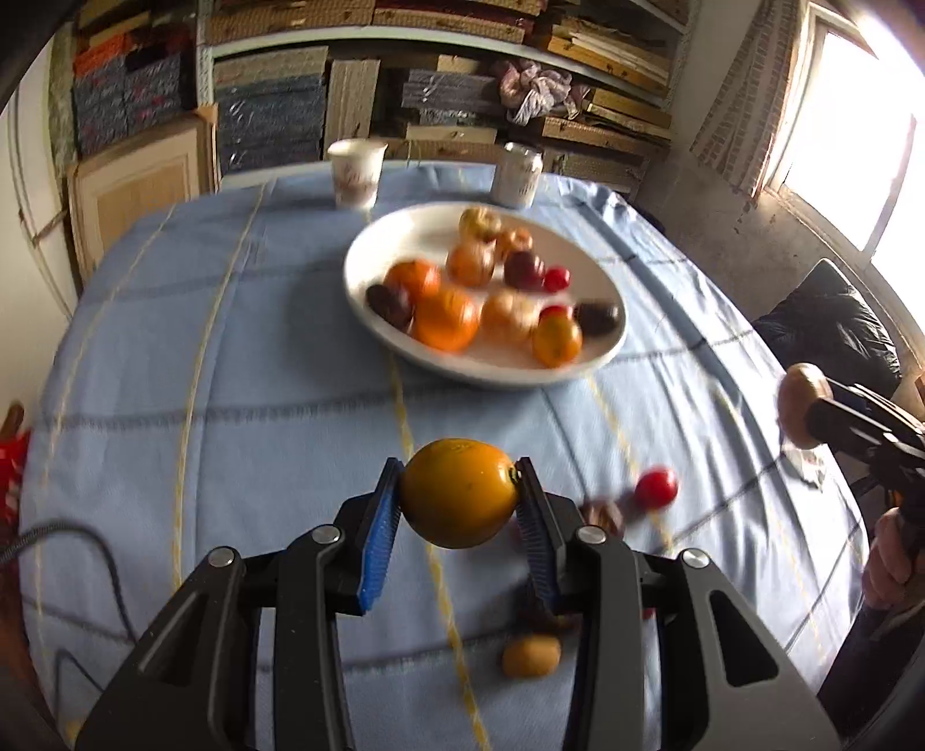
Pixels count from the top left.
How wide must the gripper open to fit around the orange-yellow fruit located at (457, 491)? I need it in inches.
1.4in

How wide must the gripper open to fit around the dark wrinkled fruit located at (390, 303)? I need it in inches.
1.0in

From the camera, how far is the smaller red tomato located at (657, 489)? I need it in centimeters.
20.3cm

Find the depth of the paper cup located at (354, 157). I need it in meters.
0.348m

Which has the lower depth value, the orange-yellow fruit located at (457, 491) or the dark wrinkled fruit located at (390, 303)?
the orange-yellow fruit

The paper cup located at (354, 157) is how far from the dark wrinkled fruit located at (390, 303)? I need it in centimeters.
24.9cm

